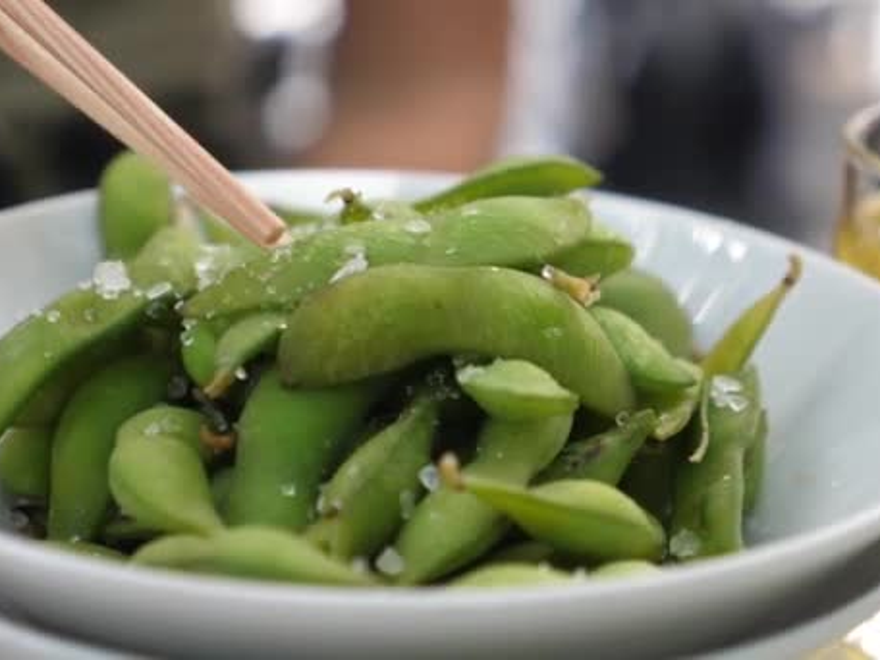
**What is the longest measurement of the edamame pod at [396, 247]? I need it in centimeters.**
roughly 6.2 centimeters

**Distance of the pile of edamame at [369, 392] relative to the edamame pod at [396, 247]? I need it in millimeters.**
roughly 24 millimeters

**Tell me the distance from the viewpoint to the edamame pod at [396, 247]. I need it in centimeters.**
roughly 33.9 centimeters

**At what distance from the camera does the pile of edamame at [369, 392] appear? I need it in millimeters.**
roughly 329 millimeters

